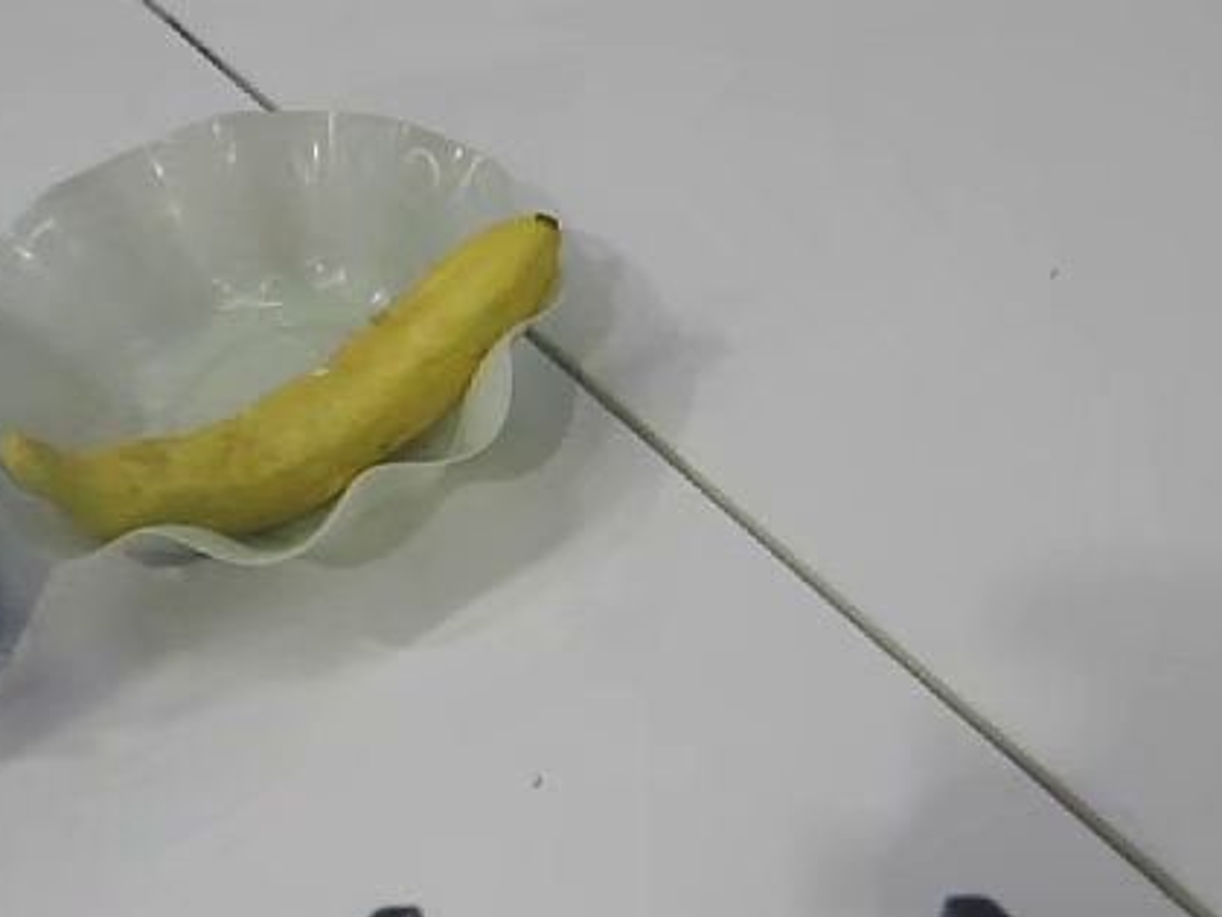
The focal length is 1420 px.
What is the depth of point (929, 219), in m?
0.581
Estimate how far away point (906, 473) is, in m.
0.510
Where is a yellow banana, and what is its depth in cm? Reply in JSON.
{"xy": [248, 473], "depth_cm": 49.3}
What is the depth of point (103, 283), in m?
0.554
